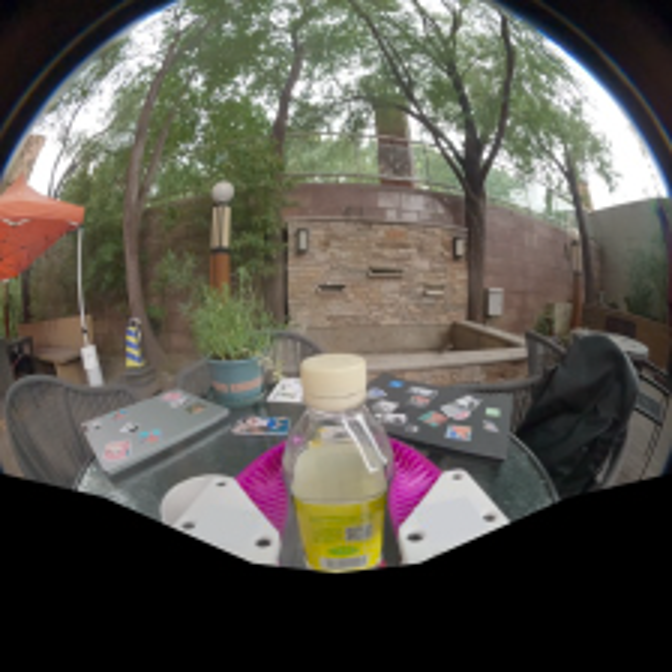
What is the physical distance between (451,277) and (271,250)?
8.141 feet

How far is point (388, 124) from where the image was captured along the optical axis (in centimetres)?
299.4

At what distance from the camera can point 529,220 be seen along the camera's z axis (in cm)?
332.7

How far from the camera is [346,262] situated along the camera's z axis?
3341mm

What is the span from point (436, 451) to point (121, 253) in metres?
4.031

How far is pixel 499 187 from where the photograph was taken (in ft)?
10.456

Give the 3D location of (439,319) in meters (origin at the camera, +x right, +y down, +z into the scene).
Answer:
(1.458, -0.216, 3.561)

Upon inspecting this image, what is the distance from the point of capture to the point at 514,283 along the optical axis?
3512mm

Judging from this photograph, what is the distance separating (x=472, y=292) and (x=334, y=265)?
2057 millimetres

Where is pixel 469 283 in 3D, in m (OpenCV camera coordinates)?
(1.954, -0.757, 3.491)

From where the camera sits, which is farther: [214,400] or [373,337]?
[373,337]

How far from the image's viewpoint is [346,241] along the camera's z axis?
129.62 inches

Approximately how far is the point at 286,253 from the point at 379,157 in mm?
1984

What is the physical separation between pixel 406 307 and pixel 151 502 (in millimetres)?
3544

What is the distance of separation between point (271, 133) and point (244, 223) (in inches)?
60.25

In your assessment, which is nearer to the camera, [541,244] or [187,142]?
[187,142]

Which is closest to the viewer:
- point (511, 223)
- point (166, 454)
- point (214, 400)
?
point (166, 454)

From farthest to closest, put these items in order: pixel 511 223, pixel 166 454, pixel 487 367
pixel 511 223 > pixel 487 367 > pixel 166 454

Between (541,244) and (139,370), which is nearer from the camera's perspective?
(139,370)

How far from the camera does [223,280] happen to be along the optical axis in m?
2.425

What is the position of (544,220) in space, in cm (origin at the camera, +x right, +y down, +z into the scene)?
(388.4, -214.1, 333.5)

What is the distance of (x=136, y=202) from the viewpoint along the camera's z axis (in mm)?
2189

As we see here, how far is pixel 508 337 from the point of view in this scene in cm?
227.9
